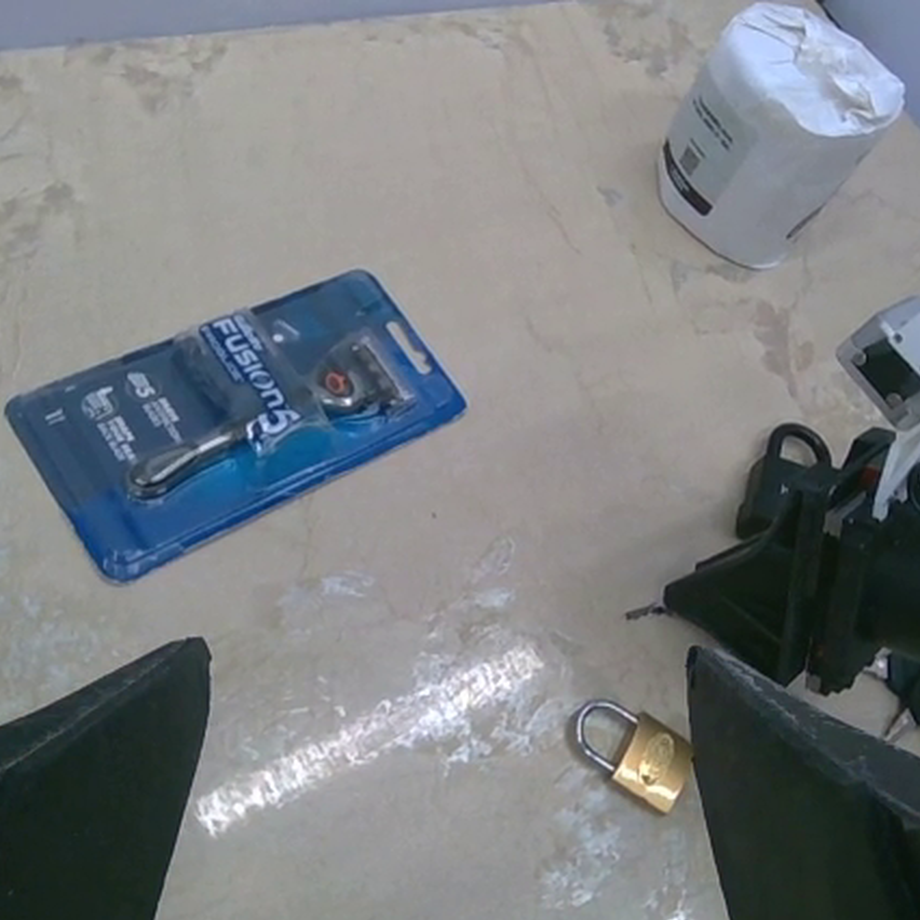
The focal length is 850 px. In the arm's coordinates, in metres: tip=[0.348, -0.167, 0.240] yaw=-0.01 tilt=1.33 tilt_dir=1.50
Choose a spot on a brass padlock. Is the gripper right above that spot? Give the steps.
Brass padlock: at (653, 772)
Spot straight below the gripper: (324, 831)
Gap right in the picture: about 0.145 m
Gap up in the picture: about 0.028 m
Picture right, in the arm's axes = (cos(yaw), sin(yaw)) = (cos(-0.01), sin(-0.01)) = (1.000, -0.010)
Picture up, in the arm's axes = (-sin(yaw), cos(yaw)) = (0.010, 1.000)
Move = gap right * picture right + gap up * picture up = 0.145 * (1.000, -0.010) + 0.028 * (0.010, 1.000) = (0.145, 0.027) m
Target = tip + move = (0.348, -0.167) + (0.145, 0.027) = (0.493, -0.140) m
Length of the move = sqrt(0.145^2 + 0.027^2) = 0.147 m
Lined up (within 0.02 m)? 0.147 >= 0.02, so no
